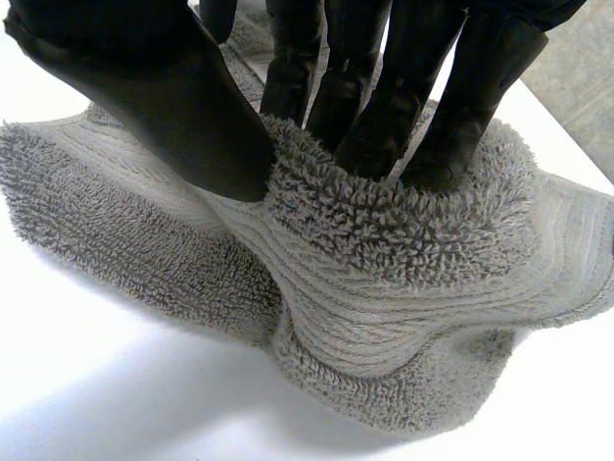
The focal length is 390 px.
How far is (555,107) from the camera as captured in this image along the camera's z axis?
0.67m

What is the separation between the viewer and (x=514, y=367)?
1.241ft

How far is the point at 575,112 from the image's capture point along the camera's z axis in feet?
2.13

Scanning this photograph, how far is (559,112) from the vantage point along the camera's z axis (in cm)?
66.6

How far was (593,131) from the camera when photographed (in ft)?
2.07

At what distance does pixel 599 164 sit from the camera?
2.063 feet

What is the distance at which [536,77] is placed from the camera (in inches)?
27.19
